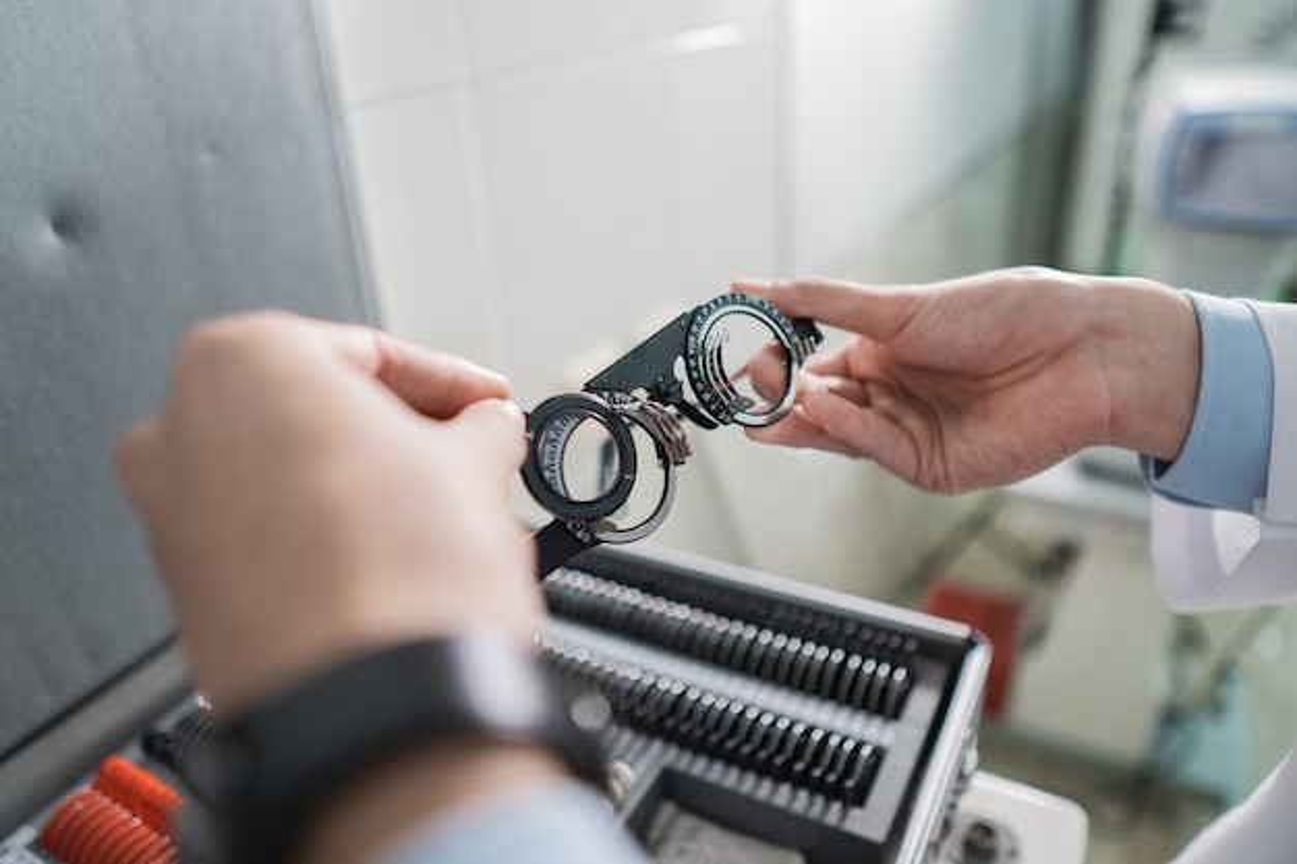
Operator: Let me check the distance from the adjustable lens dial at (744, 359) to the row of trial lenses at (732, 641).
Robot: I get 0.110 m.
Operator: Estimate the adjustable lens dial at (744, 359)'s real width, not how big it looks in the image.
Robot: 0.047 m or so.
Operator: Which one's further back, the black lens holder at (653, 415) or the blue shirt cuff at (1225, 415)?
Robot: I think the blue shirt cuff.
